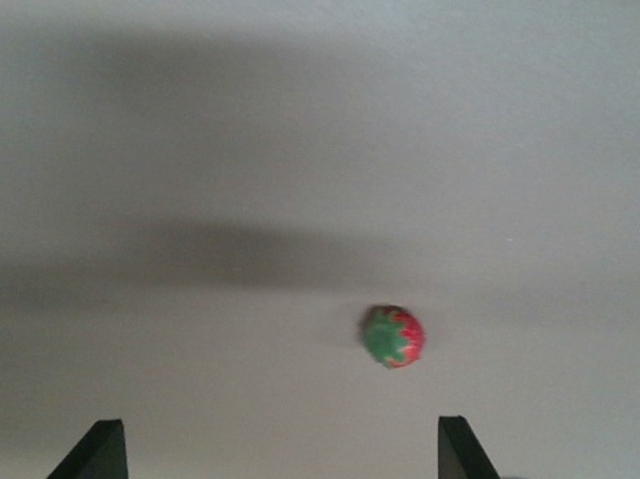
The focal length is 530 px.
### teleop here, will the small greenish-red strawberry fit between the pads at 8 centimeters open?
Yep.

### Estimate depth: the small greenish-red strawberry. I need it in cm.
Approximately 28.3 centimeters.

